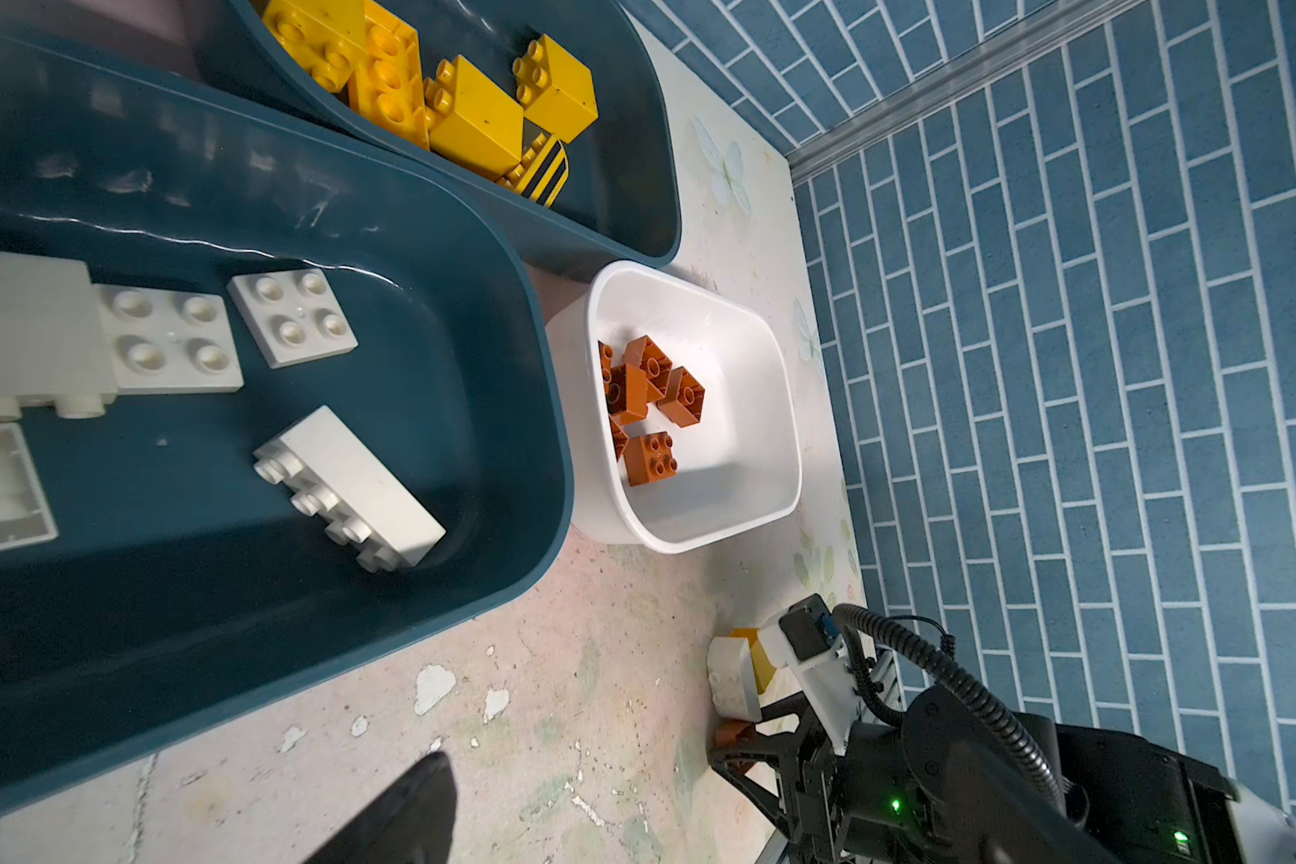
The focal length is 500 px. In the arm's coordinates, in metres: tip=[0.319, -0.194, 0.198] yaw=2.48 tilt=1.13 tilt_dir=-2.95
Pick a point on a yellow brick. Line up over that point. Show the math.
Yellow brick: pixel (556, 80)
Going straight down, the gripper lands at: (304, 702)
Gap right in the image ≈ 0.056 m
Gap up in the image ≈ 0.330 m
Image right, in the arm's axes = (cos(yaw), sin(yaw)) = (cos(2.48), sin(2.48)) = (-0.789, 0.614)
Image up, in the arm's axes = (-sin(yaw), cos(yaw)) = (-0.614, -0.789)
Move = gap right × image right + gap up × image up = 0.056 × (-0.789, 0.614) + 0.330 × (-0.614, -0.789) = (-0.247, -0.226) m
New position = tip + move = (0.319, -0.194) + (-0.247, -0.226) = (0.072, -0.420) m
Length of the move = √((-0.247)² + (-0.226)²) = 0.335 m
Lined up before the move (within 0.02 m)? 0.335 ≥ 0.02, so no
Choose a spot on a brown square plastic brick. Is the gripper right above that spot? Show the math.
Brown square plastic brick: pixel (681, 405)
Going straight down, the gripper lands at: (304, 702)
Gap right in the image ≈ 0.195 m
Gap up in the image ≈ 0.177 m
Image right, in the arm's axes = (cos(yaw), sin(yaw)) = (cos(2.48), sin(2.48)) = (-0.789, 0.614)
Image up, in the arm's axes = (-sin(yaw), cos(yaw)) = (-0.614, -0.789)
Move = gap right × image right + gap up × image up = 0.195 × (-0.789, 0.614) + 0.177 × (-0.614, -0.789) = (-0.263, -0.020) m
New position = tip + move = (0.319, -0.194) + (-0.263, -0.020) = (0.056, -0.214) m
Length of the move = √((-0.263)² + (-0.020)²) = 0.264 m
Lined up (within 0.02 m)? 0.264 ≥ 0.02, so no
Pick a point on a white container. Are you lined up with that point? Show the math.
White container: pixel (735, 485)
Going straight down, the gripper lands at: (304, 702)
Gap right in the image ≈ 0.303 m
Gap up in the image ≈ 0.145 m
Image right, in the arm's axes = (cos(yaw), sin(yaw)) = (cos(2.48), sin(2.48)) = (-0.789, 0.614)
Image up, in the arm's axes = (-sin(yaw), cos(yaw)) = (-0.614, -0.789)
Move = gap right × image right + gap up × image up = 0.303 × (-0.789, 0.614) + 0.145 × (-0.614, -0.789) = (-0.328, 0.072) m
New position = tip + move = (0.319, -0.194) + (-0.328, 0.072) = (-0.009, -0.122) m
Length of the move = √((-0.328)² + 0.072²) = 0.336 m
Lined up (within 0.02 m)? 0.336 ≥ 0.02, so no
